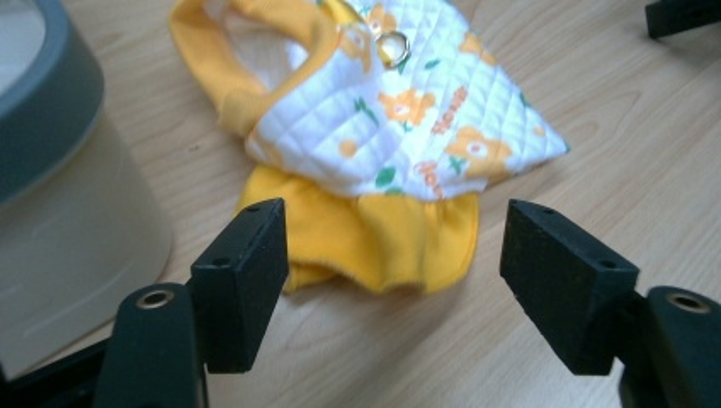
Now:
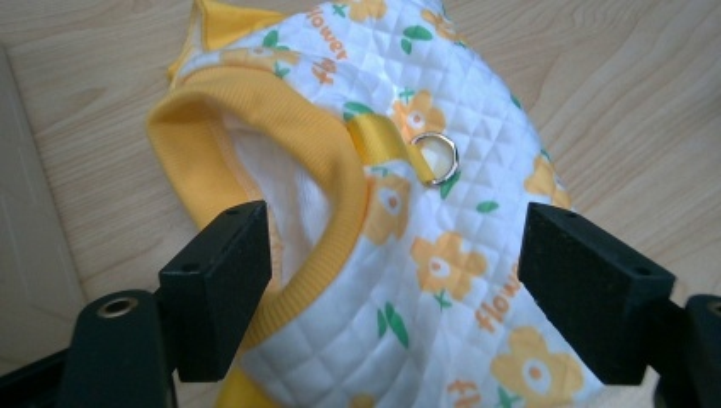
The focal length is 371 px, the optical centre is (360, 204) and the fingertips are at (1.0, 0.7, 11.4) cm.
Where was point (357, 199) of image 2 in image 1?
[331, 40]
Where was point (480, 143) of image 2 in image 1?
[424, 31]
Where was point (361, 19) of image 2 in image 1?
out of view
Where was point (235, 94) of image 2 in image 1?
out of view
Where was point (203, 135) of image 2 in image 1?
[211, 39]
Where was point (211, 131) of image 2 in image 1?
[217, 39]
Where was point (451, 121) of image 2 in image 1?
[401, 21]
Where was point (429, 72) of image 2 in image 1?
out of view
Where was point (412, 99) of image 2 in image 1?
[370, 13]
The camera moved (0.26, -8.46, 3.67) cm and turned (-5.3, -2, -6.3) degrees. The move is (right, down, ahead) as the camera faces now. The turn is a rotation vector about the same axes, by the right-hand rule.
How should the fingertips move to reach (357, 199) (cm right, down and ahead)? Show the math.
Match in image 1: (331, 40)
Lens distortion: small
Corrected for the turn = (331, 40) rotated by (5.3, 2, 6.3) degrees = (364, -4)
Shift in y = -4 − 199 = -203 px
Pixels from centre = -4 − 204 = -208 px
Depth = (focal length × move down − pixels from centre × move ahead) / shift = (371 × (-8.46) − (-208) × 3.67) / (-203) = (-3138.66 − (-763.36)) / (-203) = -2375.3 / (-203) = 11.7 cm
Right of the camera = (x − centre x) × depth / focal length = (357 − 360) × 11.7 / 371 = -0.1 cm
Down from the camera = (y − centre y) × depth / focal length = (199 − 204) × 11.7 / 371 = -0.2 cm
From the fingertips = (right, down, depth) − fingertips = (-0.1, -0.2, 11.7) − (1.0, 0.7, 11.4) = (-1.1, -0.9, 0.3) cm
Is that point where the fingertips would close? maybe
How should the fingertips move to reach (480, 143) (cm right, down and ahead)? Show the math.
Match in image 1: (424, 31)
Lens distortion: small
Corrected for the turn = (424, 31) rotated by (5.3, 2, 6.3) degrees = (463, -5)
Shift in y = -5 − 143 = -148 px
Pixels from centre = -5 − 204 = -209 px
Depth = (focal length × move down − pixels from centre × move ahead) / shift = (371 × (-8.46) − (-209) × 3.67) / (-148) = (-3138.66 − (-767.03)) / (-148) = -2371.63 / (-148) = 16.0 cm
Right of the camera = (x − centre x) × depth / focal length = (480 − 360) × 16.0 / 371 = 5.2 cm
Down from the camera = (y − centre y) × depth / focal length = (143 − 204) × 16.0 / 371 = -2.6 cm
From the fingertips = (right, down, depth) − fingertips = (5.2, -2.6, 16.0) − (1.0, 0.7, 11.4) = (4.2, -3.3, 4.6) cm
Is that point where the fingertips would close? no
